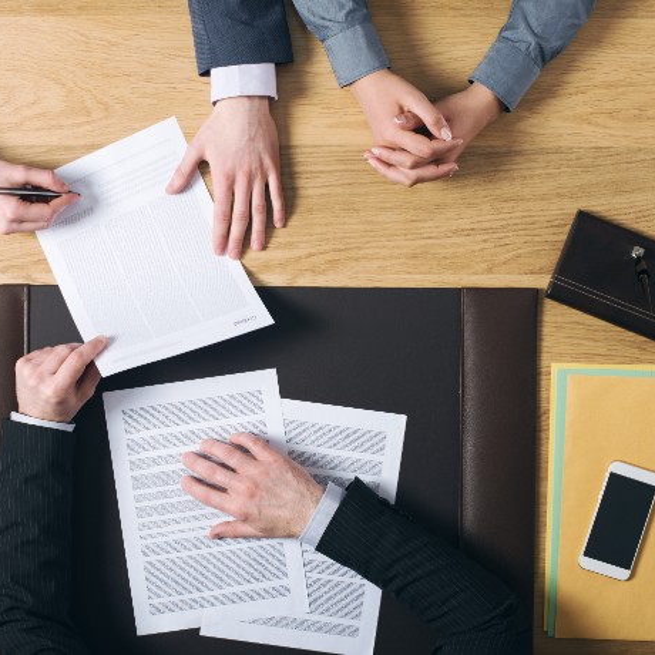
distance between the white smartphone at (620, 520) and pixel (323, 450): 1 ft
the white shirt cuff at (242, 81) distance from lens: 4 ft
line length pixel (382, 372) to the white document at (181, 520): 1 ft
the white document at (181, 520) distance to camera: 5 ft
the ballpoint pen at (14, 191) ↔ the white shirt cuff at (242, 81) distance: 1 ft
